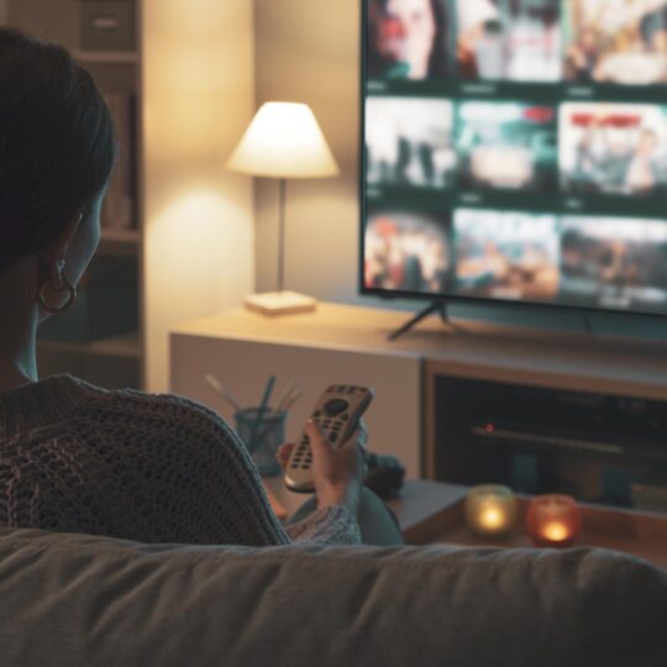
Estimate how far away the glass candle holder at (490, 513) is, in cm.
240.8
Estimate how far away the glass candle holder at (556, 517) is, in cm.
234.2
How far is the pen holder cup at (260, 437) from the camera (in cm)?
252.7
